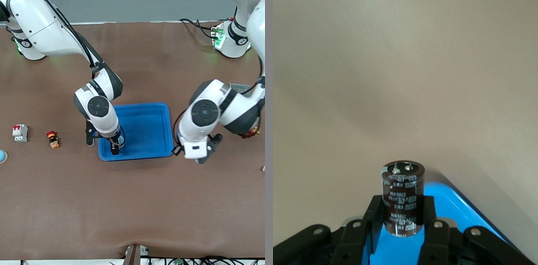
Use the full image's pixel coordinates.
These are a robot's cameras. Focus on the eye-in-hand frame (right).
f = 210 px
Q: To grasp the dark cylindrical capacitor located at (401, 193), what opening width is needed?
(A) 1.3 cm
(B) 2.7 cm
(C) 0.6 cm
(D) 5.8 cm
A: (B)
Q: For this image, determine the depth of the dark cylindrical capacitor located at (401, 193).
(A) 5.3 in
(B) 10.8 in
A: (A)
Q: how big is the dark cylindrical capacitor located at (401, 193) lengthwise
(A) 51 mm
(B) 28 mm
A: (A)
